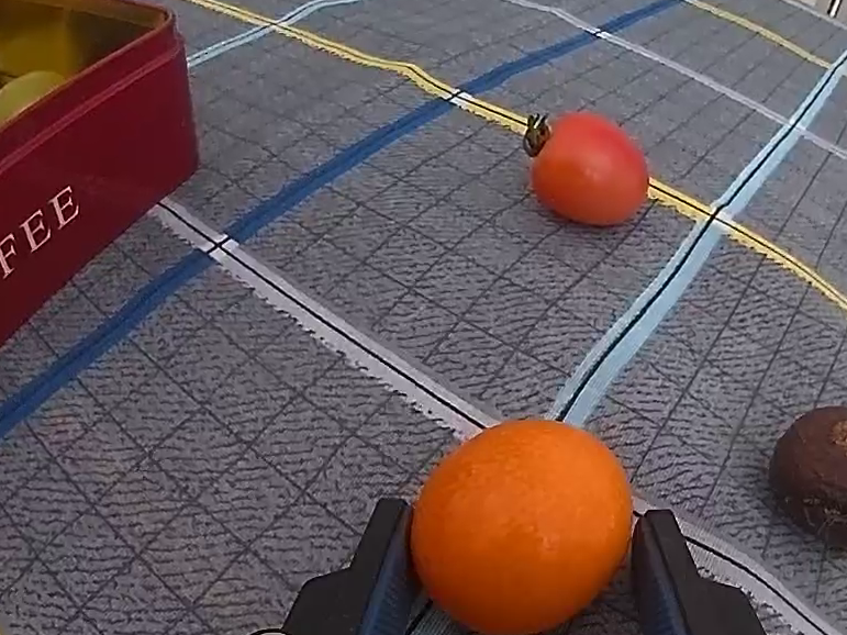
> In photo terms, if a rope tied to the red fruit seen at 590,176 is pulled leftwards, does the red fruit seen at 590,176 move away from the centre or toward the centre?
toward the centre
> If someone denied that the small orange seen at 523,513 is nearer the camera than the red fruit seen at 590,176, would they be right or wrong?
wrong
